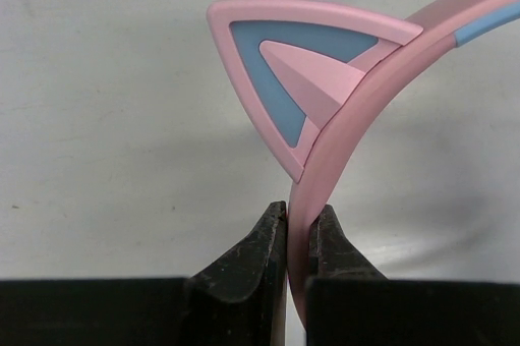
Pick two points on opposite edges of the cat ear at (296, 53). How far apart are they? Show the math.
Real size: about 3.8 cm
Endpoints: (231, 0), (348, 96)
Size in the image = sqrt((348 - 231)^2 + (96 - 0)^2) = 151 px
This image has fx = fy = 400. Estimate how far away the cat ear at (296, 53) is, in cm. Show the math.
Depth = focal length * real size / size in the image = 400 * 3.8 / 151 = 10.1 cm
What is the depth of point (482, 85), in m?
0.281
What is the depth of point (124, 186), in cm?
24.9
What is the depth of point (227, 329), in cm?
4.9
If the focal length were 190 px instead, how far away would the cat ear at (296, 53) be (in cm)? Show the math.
Depth = focal length * real size / size in the image = 190 * 3.8 / 151 = 4.8 cm
